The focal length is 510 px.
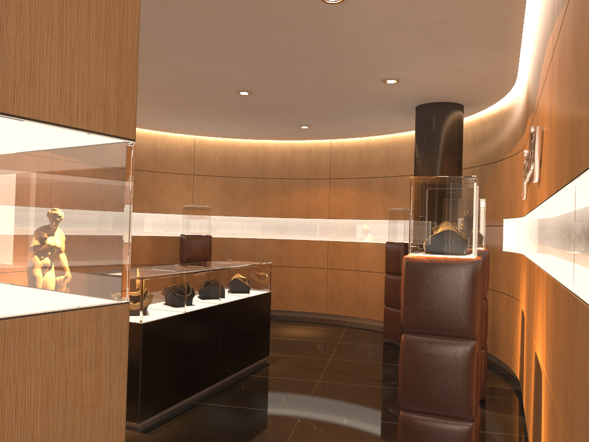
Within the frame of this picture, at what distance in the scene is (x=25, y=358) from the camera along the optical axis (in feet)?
3.43

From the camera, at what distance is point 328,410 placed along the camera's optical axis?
15.3 feet

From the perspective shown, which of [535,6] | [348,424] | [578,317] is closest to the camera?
[578,317]

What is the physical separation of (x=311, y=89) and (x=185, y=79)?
1.47 m

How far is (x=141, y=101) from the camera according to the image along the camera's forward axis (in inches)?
272

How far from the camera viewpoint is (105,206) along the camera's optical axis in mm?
1210

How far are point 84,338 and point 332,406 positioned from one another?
3.98 meters

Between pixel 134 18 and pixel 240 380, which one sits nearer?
pixel 134 18

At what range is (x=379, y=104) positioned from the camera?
6.68 metres

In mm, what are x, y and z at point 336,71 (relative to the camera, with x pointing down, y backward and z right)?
(-1567, -5335, 442)

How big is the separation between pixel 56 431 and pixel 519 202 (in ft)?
18.3

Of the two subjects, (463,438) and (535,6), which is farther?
(535,6)

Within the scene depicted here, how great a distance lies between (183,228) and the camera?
8863 millimetres

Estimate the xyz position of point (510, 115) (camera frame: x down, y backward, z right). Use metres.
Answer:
(-1.28, -6.21, 2.63)

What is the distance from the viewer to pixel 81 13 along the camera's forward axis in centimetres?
114

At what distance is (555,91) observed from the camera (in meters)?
2.51

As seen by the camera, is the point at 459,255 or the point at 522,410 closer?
the point at 459,255

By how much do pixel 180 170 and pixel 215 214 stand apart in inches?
41.0

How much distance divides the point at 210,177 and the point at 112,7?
8450 mm

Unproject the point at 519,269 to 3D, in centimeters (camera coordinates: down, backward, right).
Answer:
(53, -563, 248)

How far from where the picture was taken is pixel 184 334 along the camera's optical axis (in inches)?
183

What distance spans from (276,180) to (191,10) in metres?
5.85

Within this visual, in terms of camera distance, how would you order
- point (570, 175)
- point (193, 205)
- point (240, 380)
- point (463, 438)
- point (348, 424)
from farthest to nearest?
point (193, 205) → point (240, 380) → point (348, 424) → point (463, 438) → point (570, 175)
